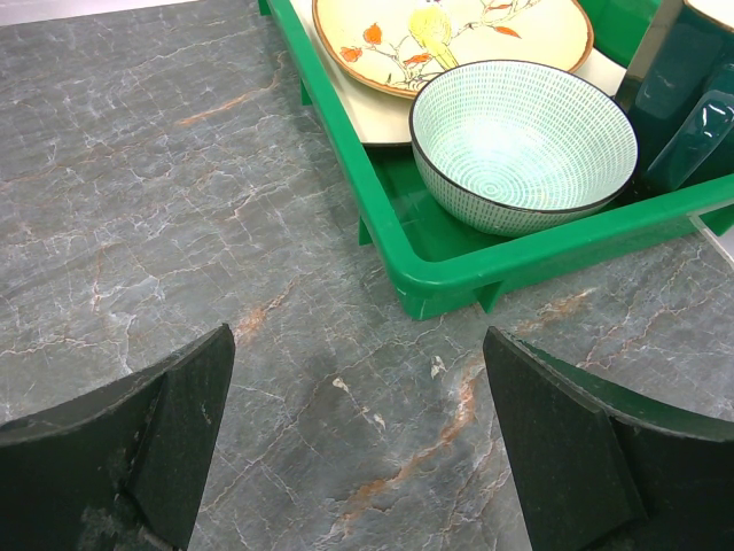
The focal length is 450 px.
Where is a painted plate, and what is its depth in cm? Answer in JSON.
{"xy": [393, 45], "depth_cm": 32.3}
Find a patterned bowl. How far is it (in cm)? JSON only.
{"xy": [523, 148], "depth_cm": 25.9}
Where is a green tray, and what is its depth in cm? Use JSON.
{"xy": [444, 266], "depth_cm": 17.5}
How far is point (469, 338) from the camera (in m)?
0.227
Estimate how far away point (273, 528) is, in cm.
18.1
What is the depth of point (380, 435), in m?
0.201
